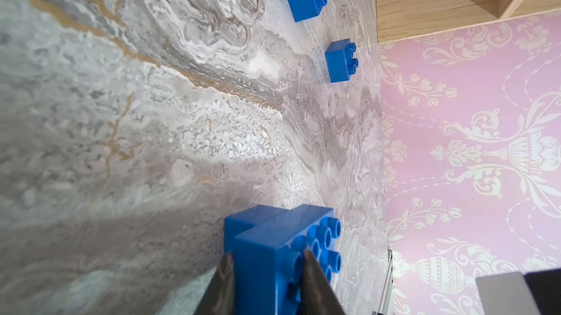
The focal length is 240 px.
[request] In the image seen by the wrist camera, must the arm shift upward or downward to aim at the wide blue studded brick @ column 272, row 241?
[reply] up
